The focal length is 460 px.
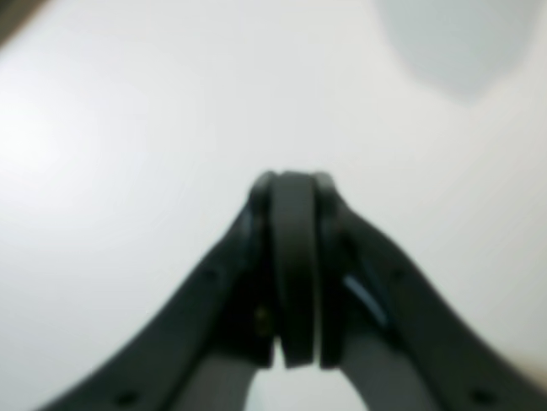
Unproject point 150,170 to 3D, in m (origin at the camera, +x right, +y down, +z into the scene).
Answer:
(-0.052, -0.015, 0.204)

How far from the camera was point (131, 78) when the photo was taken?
21.5 centimetres

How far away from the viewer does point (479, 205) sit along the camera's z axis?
19.4 centimetres

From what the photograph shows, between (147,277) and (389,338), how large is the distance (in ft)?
0.459

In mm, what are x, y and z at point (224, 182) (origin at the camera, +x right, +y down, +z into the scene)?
(-20, -9, 201)

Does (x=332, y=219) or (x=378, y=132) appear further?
(x=378, y=132)

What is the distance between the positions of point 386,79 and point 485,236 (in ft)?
0.270

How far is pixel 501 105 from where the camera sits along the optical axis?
0.671ft

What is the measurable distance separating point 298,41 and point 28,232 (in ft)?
0.469

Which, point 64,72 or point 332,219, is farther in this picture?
point 64,72

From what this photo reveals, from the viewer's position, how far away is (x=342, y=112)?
20.7 centimetres

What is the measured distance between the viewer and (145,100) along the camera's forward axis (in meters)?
0.212

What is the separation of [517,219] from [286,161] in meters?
0.103

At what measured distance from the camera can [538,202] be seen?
193 millimetres

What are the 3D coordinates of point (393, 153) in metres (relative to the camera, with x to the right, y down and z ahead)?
(0.053, -0.023, 0.201)

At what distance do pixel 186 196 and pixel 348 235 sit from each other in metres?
0.120

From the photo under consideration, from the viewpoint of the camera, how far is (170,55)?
0.217 metres

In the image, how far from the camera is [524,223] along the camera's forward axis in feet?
0.626

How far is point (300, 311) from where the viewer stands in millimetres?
92
